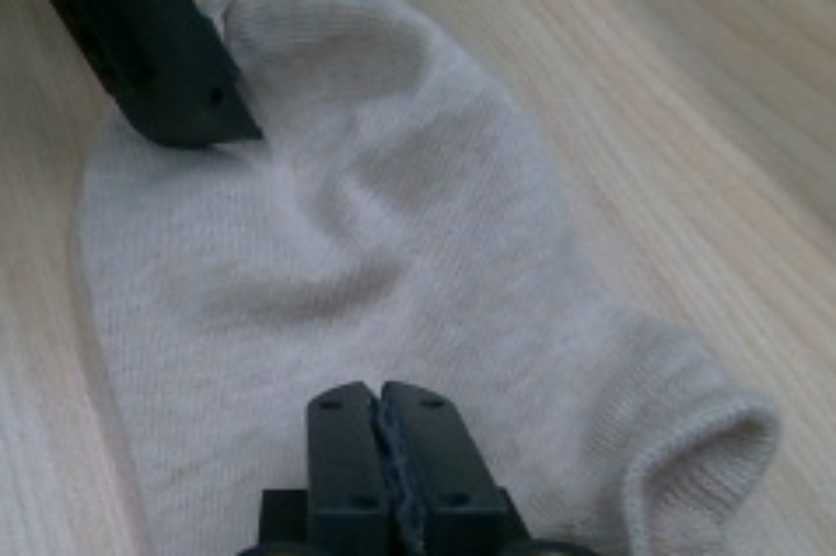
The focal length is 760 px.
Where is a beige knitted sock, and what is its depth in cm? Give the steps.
Location: (323, 257)
Opposite edges: (127, 433), (629, 307)
Size in pixels = sqrt((629 - 127)**2 + (433 - 307)**2) = 518 px
Physical size ~ 7.8 cm
Distance from the camera = focal length * physical size / size in pixels = 760 * 7.8 / 518 = 11.4 cm
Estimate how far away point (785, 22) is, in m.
0.156
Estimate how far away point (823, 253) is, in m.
0.130
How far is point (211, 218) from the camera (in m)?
0.131
